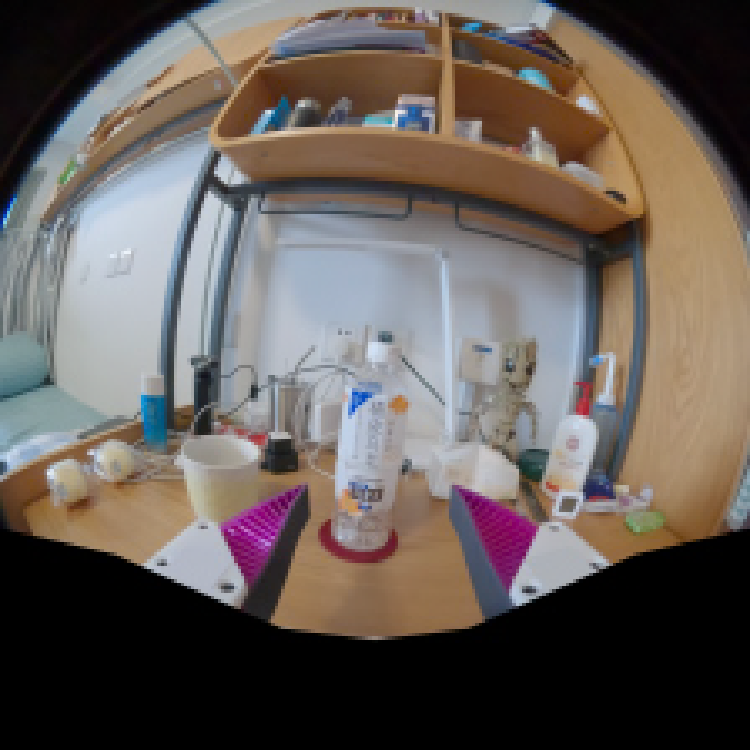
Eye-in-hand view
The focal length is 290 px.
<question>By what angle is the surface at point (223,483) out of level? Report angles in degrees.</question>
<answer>84</answer>
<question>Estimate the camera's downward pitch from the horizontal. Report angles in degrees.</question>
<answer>7</answer>
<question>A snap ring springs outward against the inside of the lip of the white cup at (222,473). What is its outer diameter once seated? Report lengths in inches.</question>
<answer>3.3</answer>
